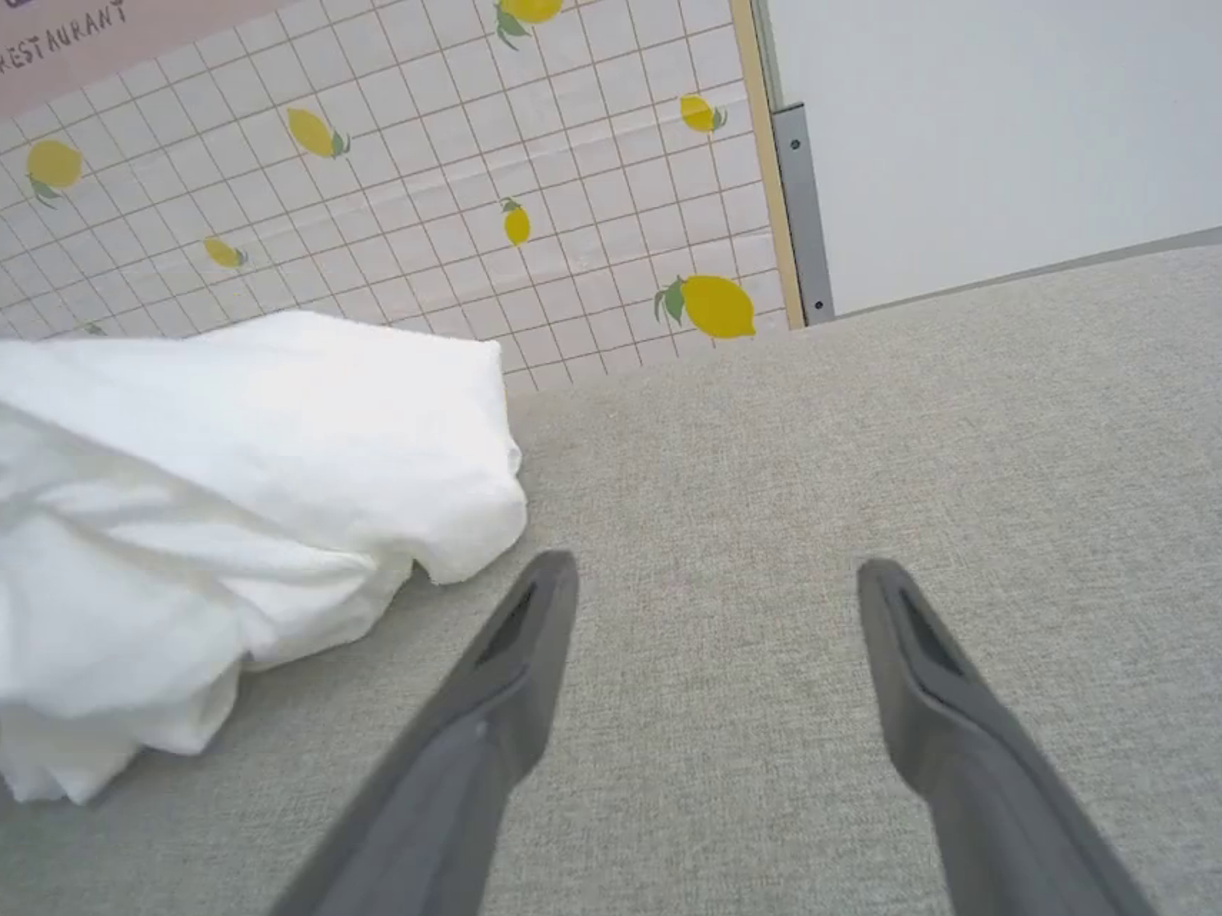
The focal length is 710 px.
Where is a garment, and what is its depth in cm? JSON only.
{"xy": [135, 529], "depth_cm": 20.1}
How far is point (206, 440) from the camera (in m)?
0.207
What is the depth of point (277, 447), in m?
0.213
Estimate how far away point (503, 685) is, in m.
0.082
